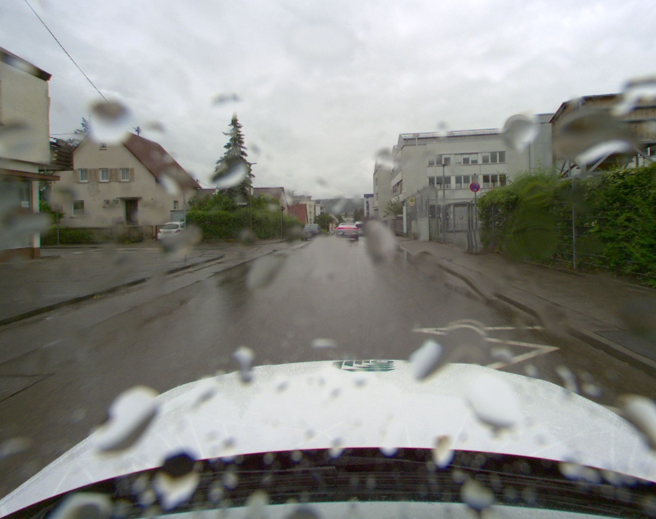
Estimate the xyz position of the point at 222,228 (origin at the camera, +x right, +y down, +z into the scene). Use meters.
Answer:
(-7.84, -2.48, 29.56)

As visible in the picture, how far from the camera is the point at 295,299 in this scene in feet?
25.0

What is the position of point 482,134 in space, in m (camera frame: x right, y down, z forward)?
(21.78, -17.30, 50.33)

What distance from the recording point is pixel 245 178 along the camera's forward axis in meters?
32.7

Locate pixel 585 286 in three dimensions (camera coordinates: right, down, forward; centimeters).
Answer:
(503, 50, 716)

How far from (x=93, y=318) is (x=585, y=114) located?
1348 centimetres

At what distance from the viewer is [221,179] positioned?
32229 mm

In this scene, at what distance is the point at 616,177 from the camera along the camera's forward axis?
685 cm

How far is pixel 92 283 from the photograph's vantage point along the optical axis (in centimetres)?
1000

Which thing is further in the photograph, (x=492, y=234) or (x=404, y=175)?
(x=404, y=175)

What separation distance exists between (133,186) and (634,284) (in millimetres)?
34796

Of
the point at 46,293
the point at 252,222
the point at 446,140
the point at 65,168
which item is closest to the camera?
the point at 46,293

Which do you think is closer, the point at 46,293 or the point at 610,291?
the point at 610,291

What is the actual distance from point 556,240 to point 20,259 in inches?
675

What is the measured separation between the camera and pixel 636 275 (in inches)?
265

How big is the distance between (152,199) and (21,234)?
1928cm

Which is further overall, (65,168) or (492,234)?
(65,168)

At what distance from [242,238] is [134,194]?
10.6m

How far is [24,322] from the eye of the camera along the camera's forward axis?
6944 millimetres

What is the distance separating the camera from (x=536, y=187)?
1017cm

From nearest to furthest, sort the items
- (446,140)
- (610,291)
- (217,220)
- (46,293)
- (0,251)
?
(610,291)
(46,293)
(0,251)
(217,220)
(446,140)

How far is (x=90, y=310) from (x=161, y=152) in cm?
3739

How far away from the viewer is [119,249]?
83.6 feet
